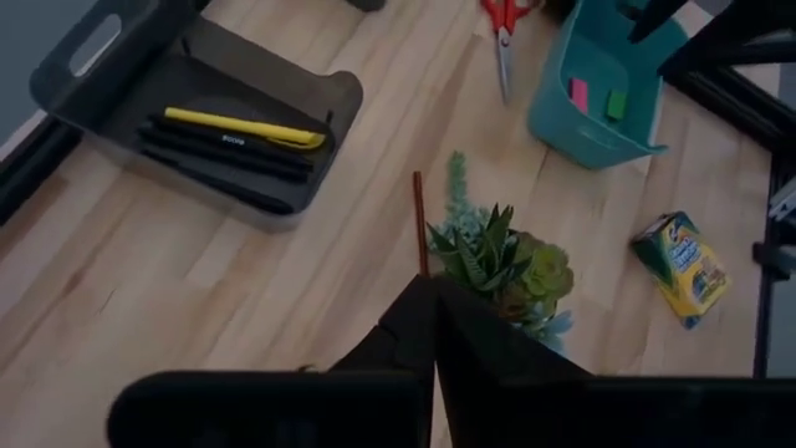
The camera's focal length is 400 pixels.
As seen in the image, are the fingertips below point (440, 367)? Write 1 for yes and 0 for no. 0.
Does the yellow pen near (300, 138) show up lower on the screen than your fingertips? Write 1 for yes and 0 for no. 0.
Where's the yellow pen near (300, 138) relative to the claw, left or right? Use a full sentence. In the photo, the yellow pen near (300, 138) is found to the left of the gripper.
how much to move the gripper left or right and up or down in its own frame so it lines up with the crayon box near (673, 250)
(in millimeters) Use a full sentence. In the gripper's frame, pointing the fingers straight at the crayon box near (673, 250) calls for a shift of 294 millimeters to the right and 121 millimeters down.
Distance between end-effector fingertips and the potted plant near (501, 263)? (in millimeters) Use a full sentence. The Euclidean distance from the gripper fingertips to the potted plant near (501, 263) is 205 millimeters.
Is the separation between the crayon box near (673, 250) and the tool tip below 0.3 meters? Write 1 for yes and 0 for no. 0
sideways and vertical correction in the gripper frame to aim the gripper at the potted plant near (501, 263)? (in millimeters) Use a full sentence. To center the potted plant near (501, 263) on the tool axis, the gripper moves 65 millimeters to the right and 73 millimeters down.
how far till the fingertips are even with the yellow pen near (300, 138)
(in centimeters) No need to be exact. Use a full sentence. For the fingertips to be even with the yellow pen near (300, 138), the arm must advance 28 centimeters.
